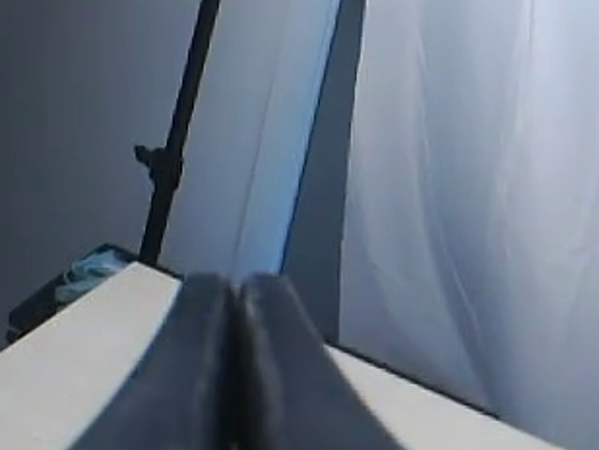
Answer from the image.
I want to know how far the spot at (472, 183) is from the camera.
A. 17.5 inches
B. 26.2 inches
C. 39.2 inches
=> C. 39.2 inches
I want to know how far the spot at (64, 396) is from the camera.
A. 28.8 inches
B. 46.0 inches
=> A. 28.8 inches
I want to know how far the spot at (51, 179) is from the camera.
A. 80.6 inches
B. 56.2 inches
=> B. 56.2 inches
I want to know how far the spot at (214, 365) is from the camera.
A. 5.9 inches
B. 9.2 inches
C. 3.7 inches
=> C. 3.7 inches
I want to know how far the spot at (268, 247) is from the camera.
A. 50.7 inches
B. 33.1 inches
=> A. 50.7 inches
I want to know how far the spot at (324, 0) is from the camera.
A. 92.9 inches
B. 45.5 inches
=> B. 45.5 inches
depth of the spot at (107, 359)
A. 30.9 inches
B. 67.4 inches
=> A. 30.9 inches
